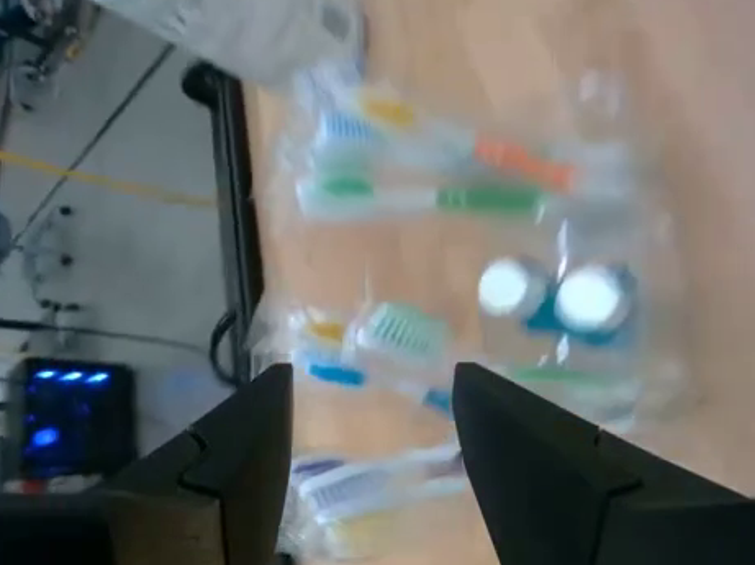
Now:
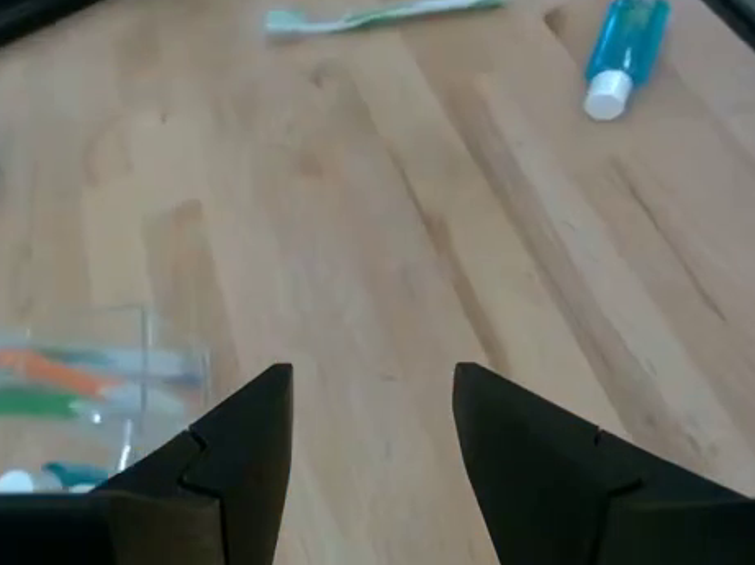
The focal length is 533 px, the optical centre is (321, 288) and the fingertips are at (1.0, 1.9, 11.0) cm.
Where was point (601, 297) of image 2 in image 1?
out of view
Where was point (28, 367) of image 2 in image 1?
[505, 157]
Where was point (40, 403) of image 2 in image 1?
[509, 199]
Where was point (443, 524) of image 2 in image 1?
out of view
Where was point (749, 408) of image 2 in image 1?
out of view
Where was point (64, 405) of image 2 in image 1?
[530, 200]
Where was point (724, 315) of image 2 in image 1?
out of view
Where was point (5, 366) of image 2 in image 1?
[485, 156]
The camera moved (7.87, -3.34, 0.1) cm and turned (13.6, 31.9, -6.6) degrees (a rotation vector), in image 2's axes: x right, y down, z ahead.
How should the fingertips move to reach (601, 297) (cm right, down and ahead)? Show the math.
Same point in image 1: out of view, so can't triangulate
Depth ~ 28.9 cm
Right of the camera = (x - centre x) * depth / focal length = (601 - 321) * 28.9 / 533 = 15.2 cm
Down from the camera = (y - centre y) * depth / focal length = (297 - 288) * 28.9 / 533 = 0.5 cm
Offset = (right, down, depth) - fingertips = (15.2, 0.5, 28.9) - (1.0, 1.9, 11.0) = (14.2, -1.4, 17.9) cm
Between the fingers? no
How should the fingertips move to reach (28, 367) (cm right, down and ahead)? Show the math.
Same point in image 1: (505, 157)
Lens distortion: small
Without the rotation = (505, 157) rotated by (-13.6, -31.9, 6.6) degrees = (204, 295)
Parallax in x = 204 - 28 = 176 px
Pixels from centre = 204 - 321 = -117 px
Depth = (focal length * move right - pixels from centre * move ahead) / parallax = (533 * 7.87 - (-117) * 0.1) / 176 = (4194.71 - (-11.7)) / 176 = 4206.41 / 176 = 23.9 cm
Right of the camera ~ -13.3 cm
Down from the camera ~ 3.6 cm
Offset = (right, down, depth) - fingertips = (-13.3, 3.6, 23.9) - (1.0, 1.9, 11.0) = (-14.3, 1.7, 12.9) cm
Between the fingers? no
